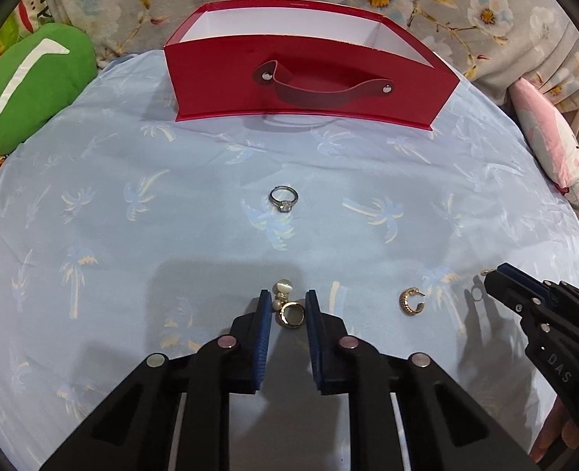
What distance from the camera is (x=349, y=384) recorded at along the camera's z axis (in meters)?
0.065

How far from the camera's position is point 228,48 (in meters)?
0.156

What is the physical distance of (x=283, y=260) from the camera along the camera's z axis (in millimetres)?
143

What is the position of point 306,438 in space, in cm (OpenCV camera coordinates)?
(0.9, 10.5, 8.9)

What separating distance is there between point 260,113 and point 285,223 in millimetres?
143

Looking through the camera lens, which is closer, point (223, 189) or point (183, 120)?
point (223, 189)

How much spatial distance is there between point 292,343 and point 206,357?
59 millimetres

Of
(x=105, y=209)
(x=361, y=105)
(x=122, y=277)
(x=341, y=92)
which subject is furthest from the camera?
(x=361, y=105)

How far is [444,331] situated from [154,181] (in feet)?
0.796

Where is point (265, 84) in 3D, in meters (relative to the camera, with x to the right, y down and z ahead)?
(-0.024, -0.149, 0.200)

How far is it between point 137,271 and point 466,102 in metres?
0.637

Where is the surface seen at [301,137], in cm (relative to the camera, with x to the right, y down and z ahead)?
(1.2, -9.3, 21.1)

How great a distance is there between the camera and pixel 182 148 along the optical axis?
18.9 cm

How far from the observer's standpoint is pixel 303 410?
9.8 centimetres

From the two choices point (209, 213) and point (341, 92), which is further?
point (341, 92)

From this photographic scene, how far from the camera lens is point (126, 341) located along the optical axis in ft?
0.342

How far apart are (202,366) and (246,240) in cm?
9.3

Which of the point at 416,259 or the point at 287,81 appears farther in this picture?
the point at 287,81

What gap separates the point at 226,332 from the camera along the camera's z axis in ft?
0.384

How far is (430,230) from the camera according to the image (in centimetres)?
16.9

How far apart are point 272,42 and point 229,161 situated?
0.117 m

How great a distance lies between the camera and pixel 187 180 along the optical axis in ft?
0.557

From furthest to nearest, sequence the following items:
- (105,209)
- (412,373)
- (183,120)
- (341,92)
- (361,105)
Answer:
1. (361,105)
2. (183,120)
3. (341,92)
4. (105,209)
5. (412,373)
